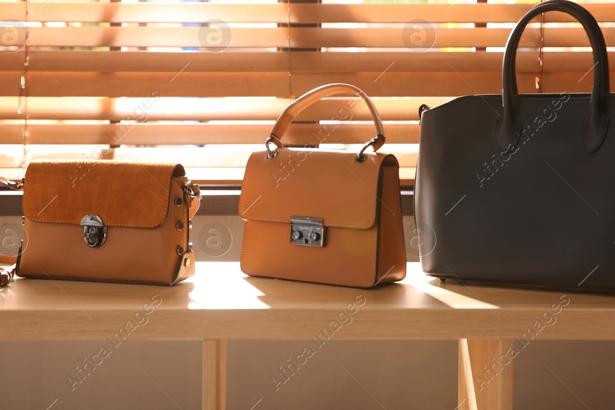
Camera distance of the black bag handle located at (598, 78), in cm? 80.8 centimeters
If I'm looking through this camera, how far away is the large black leather tote bag located at (556, 181), in cm? 82.8 centimeters
Can you tell me which is farther away, pixel (356, 59) or pixel (480, 215)? pixel (356, 59)
Estimate the distance from the camera to the suede flap on bag located at (99, 191). Report lengths in cm. 90.6 centimeters
Work out how far the tan leather crossbody bag located at (91, 226) is from the camera's viewpoint. Report lengths in cm. 90.3 centimeters
Estimate the real-world distance between pixel (532, 141) and the tan leather crossbody bag located at (91, 226). Report lengths in cm. 53.7 centimeters
how far between the large black leather tote bag located at (556, 181) and the black bag handle located at (598, 78)
Report lengths in cm. 12.3 centimeters
